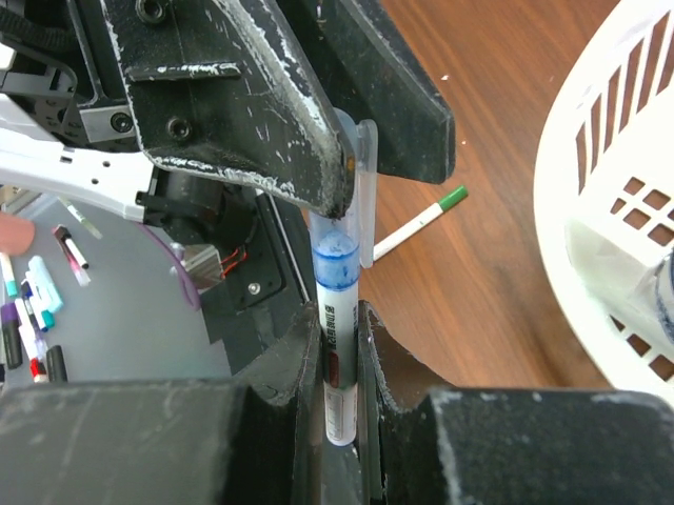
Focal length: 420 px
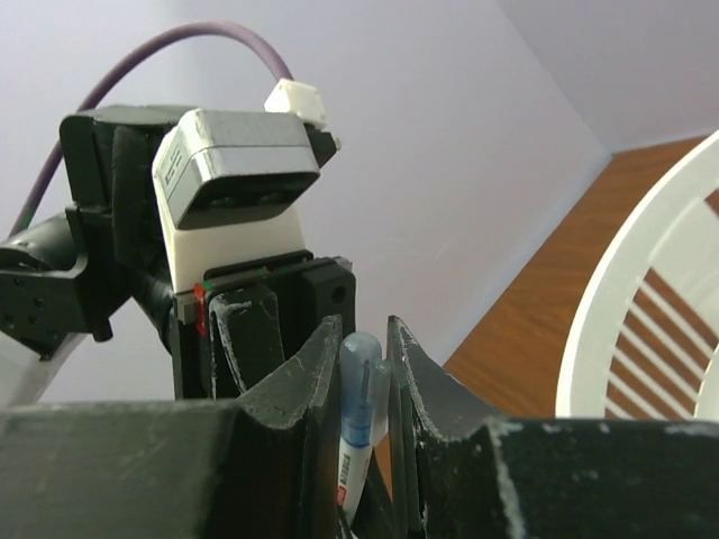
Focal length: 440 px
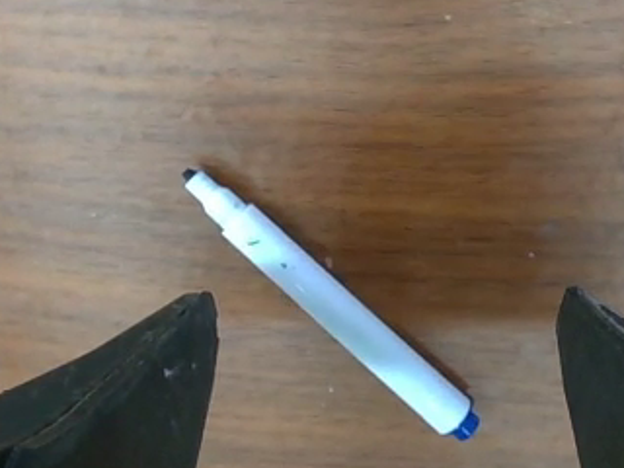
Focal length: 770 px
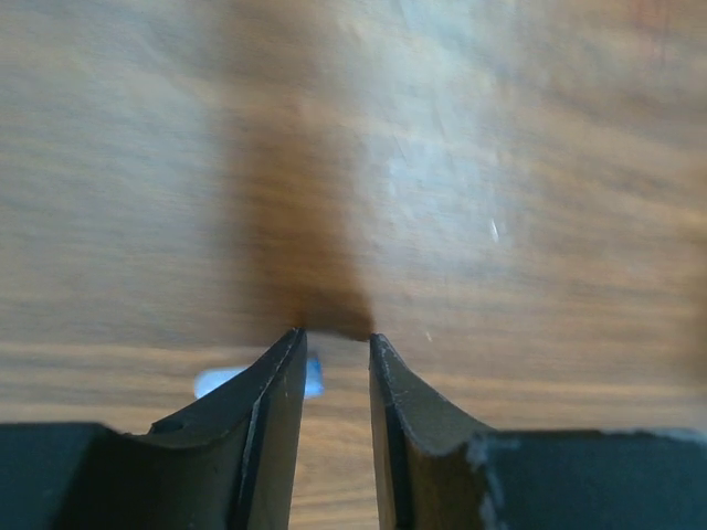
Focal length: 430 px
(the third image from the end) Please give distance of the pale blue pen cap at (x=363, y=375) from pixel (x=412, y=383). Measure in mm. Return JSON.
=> {"value_mm": 28}
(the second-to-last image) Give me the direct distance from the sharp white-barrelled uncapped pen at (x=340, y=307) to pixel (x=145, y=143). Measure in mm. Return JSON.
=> {"value_mm": 54}
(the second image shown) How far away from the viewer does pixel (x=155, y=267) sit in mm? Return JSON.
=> {"value_mm": 217}
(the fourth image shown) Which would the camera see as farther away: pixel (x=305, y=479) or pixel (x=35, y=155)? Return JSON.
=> {"value": "pixel (x=305, y=479)"}
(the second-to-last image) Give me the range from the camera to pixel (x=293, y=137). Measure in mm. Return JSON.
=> {"value_mm": 162}
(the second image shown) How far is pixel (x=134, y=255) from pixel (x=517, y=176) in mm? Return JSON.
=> {"value_mm": 682}
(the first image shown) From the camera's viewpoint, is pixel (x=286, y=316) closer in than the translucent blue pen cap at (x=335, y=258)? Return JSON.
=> {"value": false}
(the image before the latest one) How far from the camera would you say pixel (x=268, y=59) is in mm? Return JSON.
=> {"value_mm": 157}
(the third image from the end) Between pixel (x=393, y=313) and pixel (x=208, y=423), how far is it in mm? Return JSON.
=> {"value_mm": 701}
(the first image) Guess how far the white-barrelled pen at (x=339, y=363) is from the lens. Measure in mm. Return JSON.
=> {"value_mm": 127}
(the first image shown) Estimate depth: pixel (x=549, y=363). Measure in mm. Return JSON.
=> {"value_mm": 345}
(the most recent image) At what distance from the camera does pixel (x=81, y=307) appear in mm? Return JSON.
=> {"value_mm": 132}
